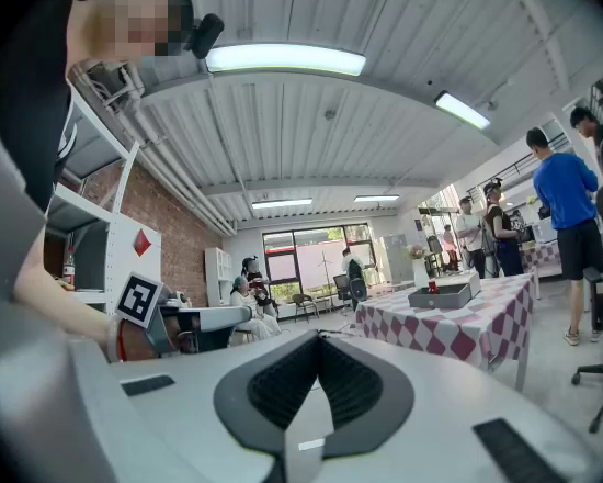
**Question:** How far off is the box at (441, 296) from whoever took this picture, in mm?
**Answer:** roughly 478 mm

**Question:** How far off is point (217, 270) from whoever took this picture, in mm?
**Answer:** roughly 3213 mm

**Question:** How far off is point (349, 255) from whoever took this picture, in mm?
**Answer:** roughly 3646 mm

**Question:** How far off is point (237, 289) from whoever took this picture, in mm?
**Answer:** roughly 2464 mm

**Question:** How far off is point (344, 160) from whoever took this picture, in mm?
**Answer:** roughly 2779 mm

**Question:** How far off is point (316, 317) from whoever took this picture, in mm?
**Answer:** roughly 3957 mm

